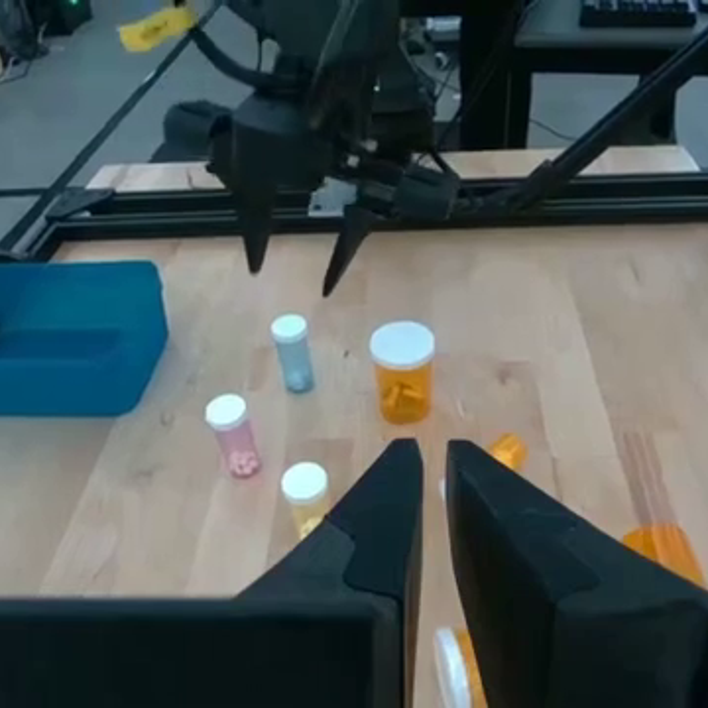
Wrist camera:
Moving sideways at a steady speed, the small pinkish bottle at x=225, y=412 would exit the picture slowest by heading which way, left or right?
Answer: right
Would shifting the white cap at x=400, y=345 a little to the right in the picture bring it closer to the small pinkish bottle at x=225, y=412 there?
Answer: no
